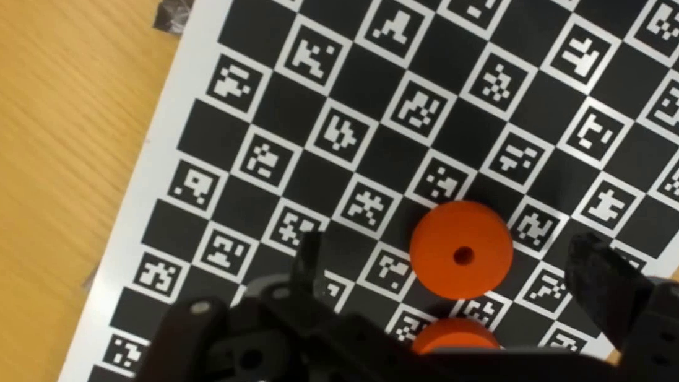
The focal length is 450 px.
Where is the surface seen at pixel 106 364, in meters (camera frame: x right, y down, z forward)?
(-0.095, 0.071, 0.192)

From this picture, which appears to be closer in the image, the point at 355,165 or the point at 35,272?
the point at 355,165

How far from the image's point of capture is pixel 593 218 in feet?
0.545

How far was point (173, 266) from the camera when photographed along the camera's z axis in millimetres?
177

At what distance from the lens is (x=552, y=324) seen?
0.180 metres

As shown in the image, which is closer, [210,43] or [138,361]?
[210,43]

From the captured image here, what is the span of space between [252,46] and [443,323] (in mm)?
125

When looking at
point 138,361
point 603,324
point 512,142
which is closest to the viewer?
point 603,324

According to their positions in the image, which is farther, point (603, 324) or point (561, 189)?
point (561, 189)

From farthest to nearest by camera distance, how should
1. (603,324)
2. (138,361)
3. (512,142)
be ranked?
1. (138,361)
2. (512,142)
3. (603,324)

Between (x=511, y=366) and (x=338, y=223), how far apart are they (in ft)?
0.295

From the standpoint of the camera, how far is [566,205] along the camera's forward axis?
0.165m

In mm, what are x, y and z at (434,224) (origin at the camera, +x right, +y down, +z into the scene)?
(34, 12, 160)

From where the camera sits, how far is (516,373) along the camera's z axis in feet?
0.290

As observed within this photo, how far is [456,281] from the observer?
6.48 inches

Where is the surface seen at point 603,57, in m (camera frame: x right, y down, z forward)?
(0.089, -0.045, 0.149)

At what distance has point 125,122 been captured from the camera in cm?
18.3

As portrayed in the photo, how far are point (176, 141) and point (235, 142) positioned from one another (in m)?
0.021

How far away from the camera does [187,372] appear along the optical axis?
3.50 inches

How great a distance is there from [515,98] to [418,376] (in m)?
0.110

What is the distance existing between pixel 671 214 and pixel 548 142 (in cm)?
5.7

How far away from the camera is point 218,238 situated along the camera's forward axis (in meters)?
0.173

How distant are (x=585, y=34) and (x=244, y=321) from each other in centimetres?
13.9
